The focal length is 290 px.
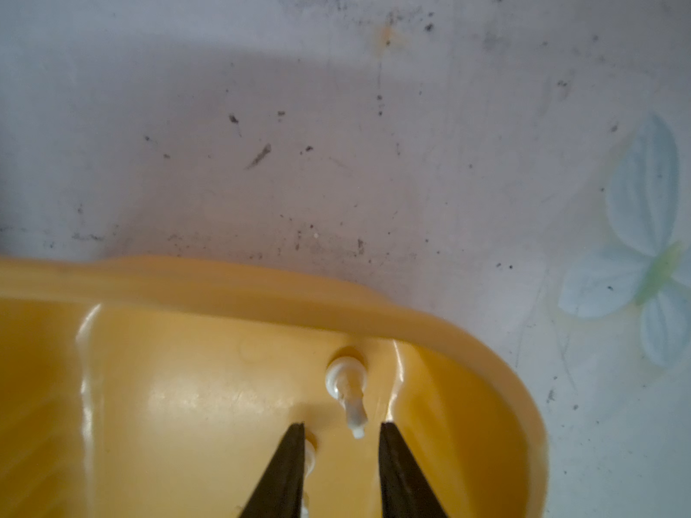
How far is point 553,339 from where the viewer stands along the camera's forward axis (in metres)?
0.139

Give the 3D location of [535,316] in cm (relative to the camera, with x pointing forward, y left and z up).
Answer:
(13.6, -8.9, -2.5)

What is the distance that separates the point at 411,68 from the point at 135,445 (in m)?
0.179

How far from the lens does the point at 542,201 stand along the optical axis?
0.411ft

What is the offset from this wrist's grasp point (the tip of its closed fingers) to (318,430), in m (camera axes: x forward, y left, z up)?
(0.036, 0.010, -0.018)

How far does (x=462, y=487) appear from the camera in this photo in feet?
0.299

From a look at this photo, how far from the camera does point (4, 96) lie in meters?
0.094

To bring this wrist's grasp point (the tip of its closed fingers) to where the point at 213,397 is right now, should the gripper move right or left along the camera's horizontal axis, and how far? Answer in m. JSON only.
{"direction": "left", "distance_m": 0.053}

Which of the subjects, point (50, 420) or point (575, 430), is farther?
point (575, 430)

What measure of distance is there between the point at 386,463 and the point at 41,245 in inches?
5.35

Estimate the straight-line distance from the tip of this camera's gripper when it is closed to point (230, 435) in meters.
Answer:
0.060

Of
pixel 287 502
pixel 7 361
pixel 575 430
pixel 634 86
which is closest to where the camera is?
pixel 287 502

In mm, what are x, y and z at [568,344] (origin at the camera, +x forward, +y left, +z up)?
(141, -109, -39)

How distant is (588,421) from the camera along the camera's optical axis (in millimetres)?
152

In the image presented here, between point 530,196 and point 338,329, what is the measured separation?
11.3cm

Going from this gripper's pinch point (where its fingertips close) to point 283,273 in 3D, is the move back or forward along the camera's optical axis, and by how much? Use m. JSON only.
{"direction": "forward", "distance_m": 0.023}

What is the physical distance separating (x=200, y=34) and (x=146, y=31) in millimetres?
17

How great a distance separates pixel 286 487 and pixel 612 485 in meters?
0.210

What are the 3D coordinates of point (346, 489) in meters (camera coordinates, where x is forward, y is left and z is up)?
(0.135, 0.000, -0.105)

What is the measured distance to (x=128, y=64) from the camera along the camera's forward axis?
9.7 centimetres

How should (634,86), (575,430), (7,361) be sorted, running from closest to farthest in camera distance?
(7,361), (634,86), (575,430)

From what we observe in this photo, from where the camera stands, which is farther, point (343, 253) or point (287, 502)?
point (343, 253)

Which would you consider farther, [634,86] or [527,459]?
[634,86]

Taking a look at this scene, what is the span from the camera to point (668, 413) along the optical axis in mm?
159

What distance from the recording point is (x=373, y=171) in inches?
4.48

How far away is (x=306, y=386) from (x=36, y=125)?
5.09 inches

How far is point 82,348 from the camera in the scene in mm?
106
